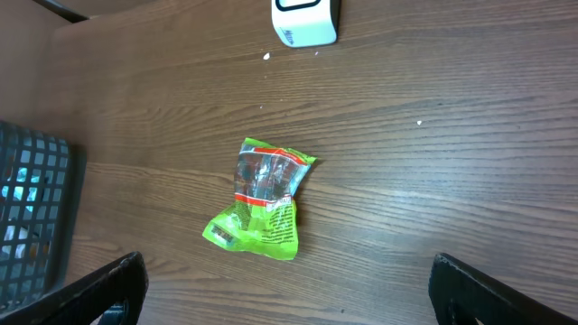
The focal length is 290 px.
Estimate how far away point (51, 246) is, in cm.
61.1
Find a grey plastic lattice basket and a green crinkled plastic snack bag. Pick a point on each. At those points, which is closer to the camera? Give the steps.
Grey plastic lattice basket: pixel (42, 162), depth ≈ 58.9 cm
Green crinkled plastic snack bag: pixel (254, 227), depth ≈ 40.5 cm
Comparison: 40.5 < 58.9
Answer: green crinkled plastic snack bag
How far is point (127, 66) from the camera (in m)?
0.668
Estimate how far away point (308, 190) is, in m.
0.425
